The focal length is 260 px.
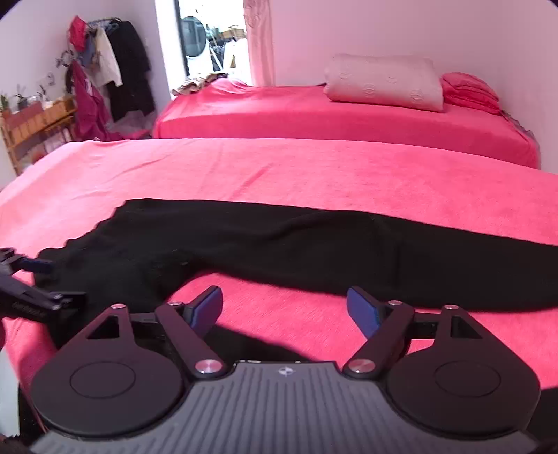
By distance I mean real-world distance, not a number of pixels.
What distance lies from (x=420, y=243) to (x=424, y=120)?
29.53 inches

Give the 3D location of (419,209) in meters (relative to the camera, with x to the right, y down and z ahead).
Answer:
(0.188, -0.024, 0.320)

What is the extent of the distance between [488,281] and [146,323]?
10.75 inches

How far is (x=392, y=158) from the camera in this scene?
449mm

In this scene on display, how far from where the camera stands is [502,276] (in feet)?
0.619

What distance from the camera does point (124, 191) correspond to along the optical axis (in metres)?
0.517

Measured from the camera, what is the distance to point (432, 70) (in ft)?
2.672

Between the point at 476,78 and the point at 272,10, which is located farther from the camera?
the point at 272,10

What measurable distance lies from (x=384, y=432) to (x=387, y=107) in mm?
1035

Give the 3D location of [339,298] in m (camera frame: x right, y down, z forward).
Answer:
(0.052, 0.064, 0.226)

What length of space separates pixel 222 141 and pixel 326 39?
1.181 m

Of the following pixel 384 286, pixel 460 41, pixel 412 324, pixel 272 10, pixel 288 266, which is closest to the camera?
pixel 412 324

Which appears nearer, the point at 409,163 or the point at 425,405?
the point at 425,405

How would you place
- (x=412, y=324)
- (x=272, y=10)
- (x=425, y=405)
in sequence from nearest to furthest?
(x=425, y=405) → (x=412, y=324) → (x=272, y=10)

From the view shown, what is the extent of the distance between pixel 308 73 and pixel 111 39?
65.44 inches

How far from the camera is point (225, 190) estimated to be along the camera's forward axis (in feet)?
1.468

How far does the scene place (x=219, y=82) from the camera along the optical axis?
4.277ft

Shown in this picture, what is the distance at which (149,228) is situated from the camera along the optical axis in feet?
1.173

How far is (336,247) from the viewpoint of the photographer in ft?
0.858

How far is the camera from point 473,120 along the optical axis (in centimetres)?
76.5

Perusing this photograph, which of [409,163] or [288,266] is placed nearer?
[288,266]

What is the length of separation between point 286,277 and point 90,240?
344mm

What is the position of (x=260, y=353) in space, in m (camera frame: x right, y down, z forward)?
(-0.015, 0.093, 0.175)
